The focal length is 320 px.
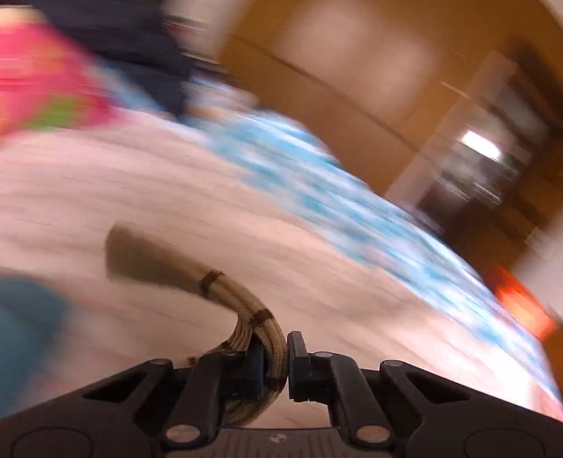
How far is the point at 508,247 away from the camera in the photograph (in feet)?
7.596

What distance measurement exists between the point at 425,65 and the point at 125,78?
78.31 inches

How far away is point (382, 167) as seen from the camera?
2167mm

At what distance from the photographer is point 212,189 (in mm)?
455

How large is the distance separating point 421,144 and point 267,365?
2284 millimetres

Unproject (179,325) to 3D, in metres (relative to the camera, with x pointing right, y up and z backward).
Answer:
(-0.082, -0.076, -0.243)

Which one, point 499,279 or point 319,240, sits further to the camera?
point 499,279

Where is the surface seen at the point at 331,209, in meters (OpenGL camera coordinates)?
(0.110, 0.043, -0.710)

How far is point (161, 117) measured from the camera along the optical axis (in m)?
0.536

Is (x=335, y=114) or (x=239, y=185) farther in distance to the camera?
(x=335, y=114)

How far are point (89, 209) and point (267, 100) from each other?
1.969m

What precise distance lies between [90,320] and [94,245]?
0.260 ft

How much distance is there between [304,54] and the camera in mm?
1899

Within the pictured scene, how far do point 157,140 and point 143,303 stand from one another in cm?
31.8

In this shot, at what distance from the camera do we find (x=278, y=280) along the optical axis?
1.245ft

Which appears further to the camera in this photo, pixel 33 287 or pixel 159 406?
pixel 33 287

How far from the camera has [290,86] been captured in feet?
6.564

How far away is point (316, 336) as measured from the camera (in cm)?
33.1

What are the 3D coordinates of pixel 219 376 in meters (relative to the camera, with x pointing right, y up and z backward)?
(-0.017, -0.040, -0.080)

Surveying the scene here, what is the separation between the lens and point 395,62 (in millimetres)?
1846

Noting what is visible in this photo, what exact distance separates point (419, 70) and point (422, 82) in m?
0.083

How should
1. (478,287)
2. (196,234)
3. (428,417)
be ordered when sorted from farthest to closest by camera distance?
(478,287) → (196,234) → (428,417)

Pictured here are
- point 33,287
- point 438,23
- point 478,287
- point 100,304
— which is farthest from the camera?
point 438,23
